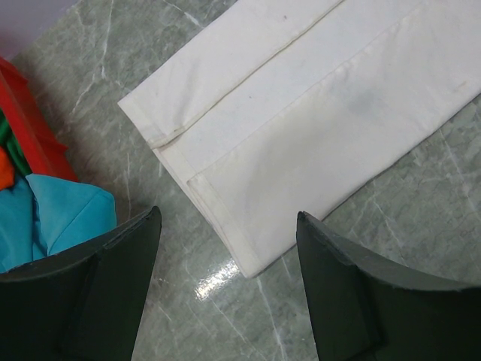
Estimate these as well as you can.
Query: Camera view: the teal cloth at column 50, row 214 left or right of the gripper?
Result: left
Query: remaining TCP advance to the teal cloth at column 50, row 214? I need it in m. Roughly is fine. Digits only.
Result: 0.06
